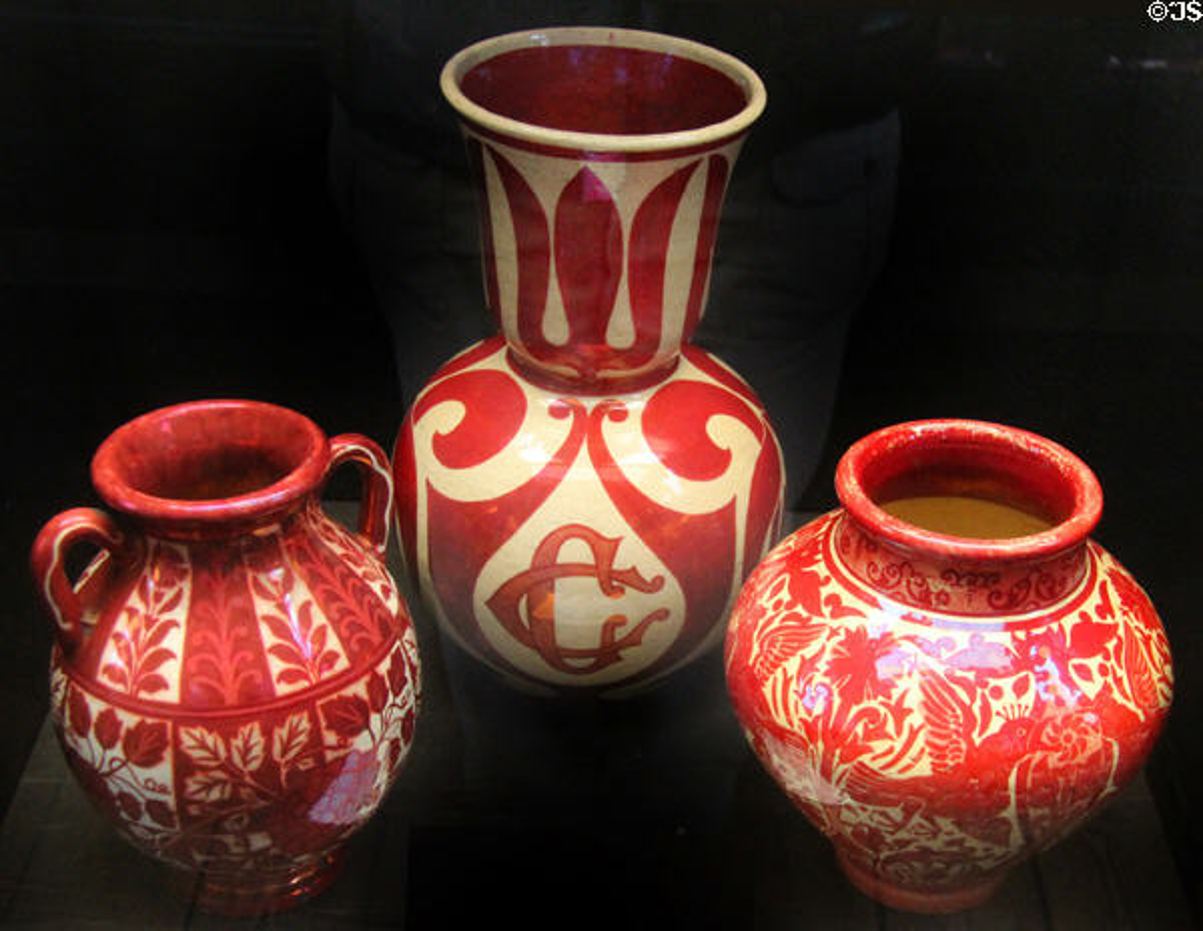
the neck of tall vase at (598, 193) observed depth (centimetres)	107.3
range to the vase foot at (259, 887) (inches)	43.4
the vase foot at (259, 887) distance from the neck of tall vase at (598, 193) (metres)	0.388
